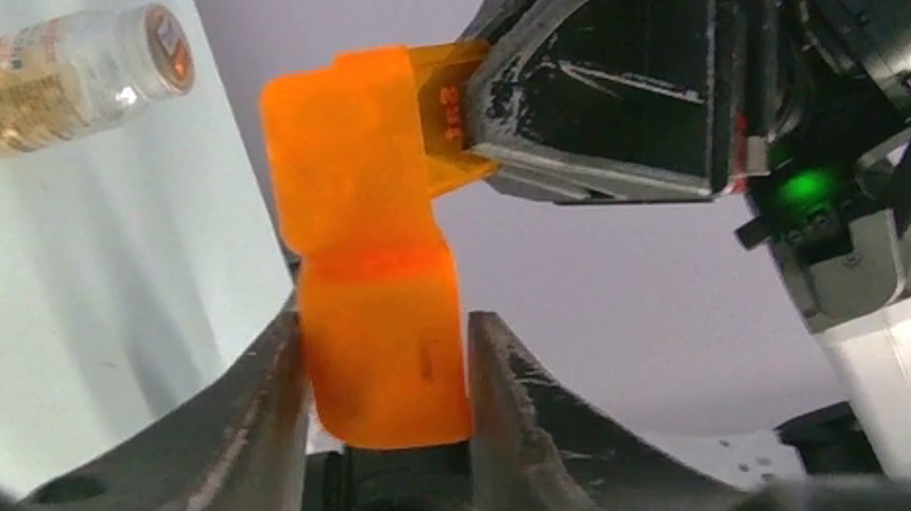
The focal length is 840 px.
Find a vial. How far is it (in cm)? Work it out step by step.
Pixel: (45, 84)
Edges: (48, 23), (85, 134)
Size in the image = sqrt((85 - 48)**2 + (134 - 23)**2) = 117 px
Real size ~ 4.7 cm
Depth = focal length * real size / size in the image = 840 * 4.7 / 117 = 33.7 cm
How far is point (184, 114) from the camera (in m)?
0.579
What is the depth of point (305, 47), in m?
0.724
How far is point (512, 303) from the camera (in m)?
0.783
